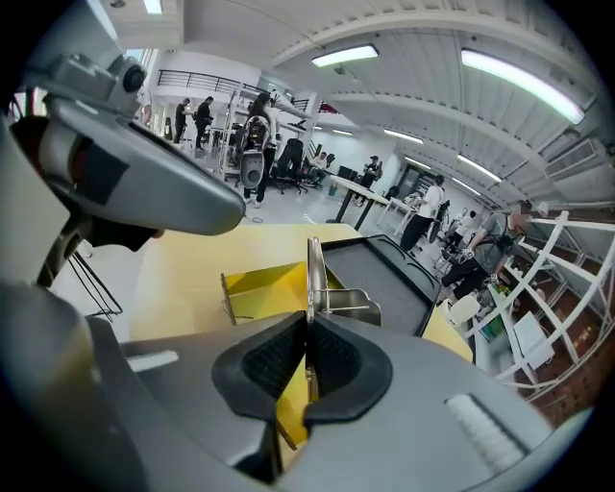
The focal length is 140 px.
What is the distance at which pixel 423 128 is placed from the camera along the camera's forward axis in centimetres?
535.1

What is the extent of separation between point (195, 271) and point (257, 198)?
164.71 inches

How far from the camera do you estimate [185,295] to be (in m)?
0.37

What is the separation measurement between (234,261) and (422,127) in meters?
10.12

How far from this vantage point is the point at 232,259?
1.808 ft

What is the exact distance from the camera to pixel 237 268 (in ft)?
1.73

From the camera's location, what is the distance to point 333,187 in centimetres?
818.9

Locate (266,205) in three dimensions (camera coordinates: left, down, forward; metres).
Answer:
(1.359, -1.216, 4.749)

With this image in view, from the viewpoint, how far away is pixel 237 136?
161.28 inches

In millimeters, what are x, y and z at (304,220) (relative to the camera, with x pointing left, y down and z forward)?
(89, -666, 4665)

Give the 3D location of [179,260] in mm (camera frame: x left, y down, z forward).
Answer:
(490, 76, 451)

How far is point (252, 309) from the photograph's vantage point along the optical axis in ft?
1.29

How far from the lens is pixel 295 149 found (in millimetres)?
5473

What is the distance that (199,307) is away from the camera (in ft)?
1.18

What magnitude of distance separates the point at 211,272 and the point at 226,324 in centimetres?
20.7
